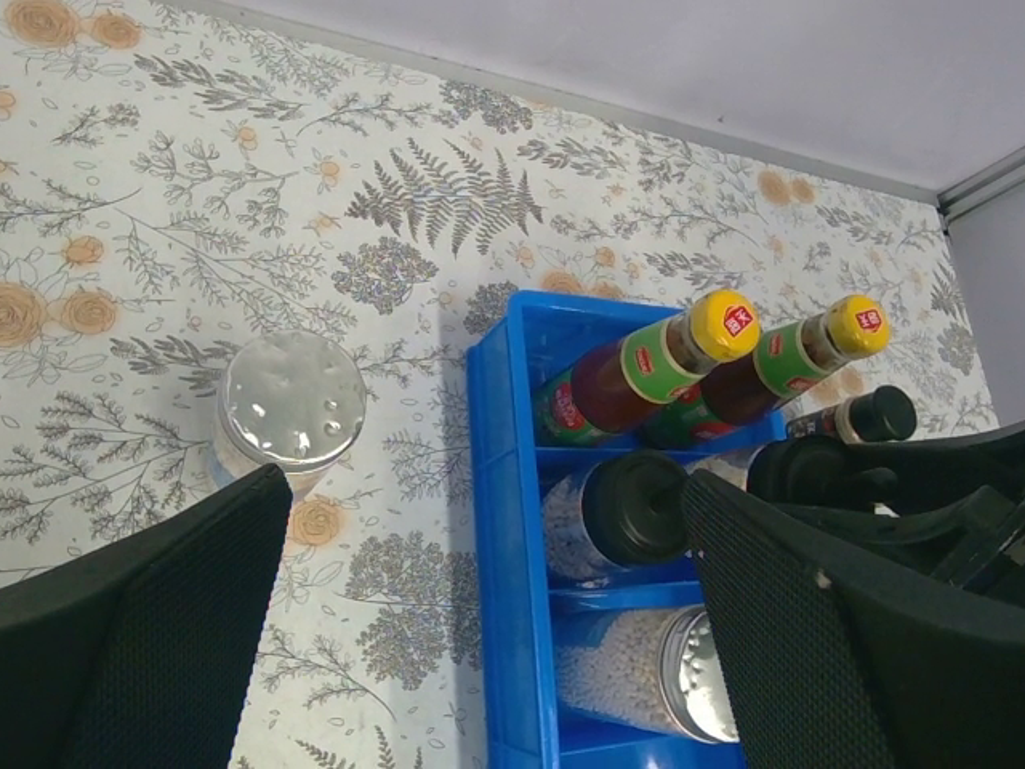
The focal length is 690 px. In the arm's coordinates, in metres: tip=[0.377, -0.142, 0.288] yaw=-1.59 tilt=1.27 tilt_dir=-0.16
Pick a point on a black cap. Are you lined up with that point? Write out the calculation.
Black cap: pixel (633, 487)
Spot straight below the gripper: (294, 586)
Gap right in the picture ≈ 0.150 m
Gap up in the picture ≈ 0.046 m
Picture right, in the arm's axes = (cos(yaw), sin(yaw)) = (cos(-1.59), sin(-1.59)) = (-0.019, -1.000)
Picture up, in the arm's axes = (-sin(yaw), cos(yaw)) = (1.000, -0.019)
Move = gap right × picture right + gap up × picture up = 0.150 × (-0.019, -1.000) + 0.046 × (1.000, -0.019) = (0.043, -0.151) m
Goal = tip + move = (0.377, -0.142) + (0.043, -0.151) = (0.420, -0.293) m
Distance to move = √(0.043² + (-0.151)²) = 0.157 m
Lined up (within 0.02 m)? 0.157 ≥ 0.02, so no
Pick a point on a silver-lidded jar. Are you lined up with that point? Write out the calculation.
Silver-lidded jar: pixel (289, 393)
Spot straight below the gripper: (294, 586)
Gap right in the picture ≈ -0.030 m
Gap up in the picture ≈ 0.060 m
Picture right, in the arm's axes = (cos(yaw), sin(yaw)) = (cos(-1.59), sin(-1.59)) = (-0.019, -1.000)
Picture up, in the arm's axes = (-sin(yaw), cos(yaw)) = (1.000, -0.019)
Move = gap right × picture right + gap up × picture up = -0.030 × (-0.019, -1.000) + 0.060 × (1.000, -0.019) = (0.061, 0.029) m
Goal = tip + move = (0.377, -0.142) + (0.061, 0.029) = (0.438, -0.113) m
Distance to move = √(0.061² + 0.029²) = 0.068 m
Lined up (within 0.02 m)? 0.068 ≥ 0.02, so no
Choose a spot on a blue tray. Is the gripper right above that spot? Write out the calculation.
Blue tray: pixel (553, 324)
Spot straight below the gripper: (294, 586)
Gap right in the picture ≈ 0.133 m
Gap up in the picture ≈ 0.160 m
Picture right, in the arm's axes = (cos(yaw), sin(yaw)) = (cos(-1.59), sin(-1.59)) = (-0.019, -1.000)
Picture up, in the arm's axes = (-sin(yaw), cos(yaw)) = (1.000, -0.019)
Move = gap right × picture right + gap up × picture up = 0.133 × (-0.019, -1.000) + 0.160 × (1.000, -0.019) = (0.157, -0.136) m
Goal = tip + move = (0.377, -0.142) + (0.157, -0.136) = (0.534, -0.278) m
Distance to move = √(0.157² + (-0.136)²) = 0.208 m
Lined up (within 0.02 m)? 0.208 ≥ 0.02, so no
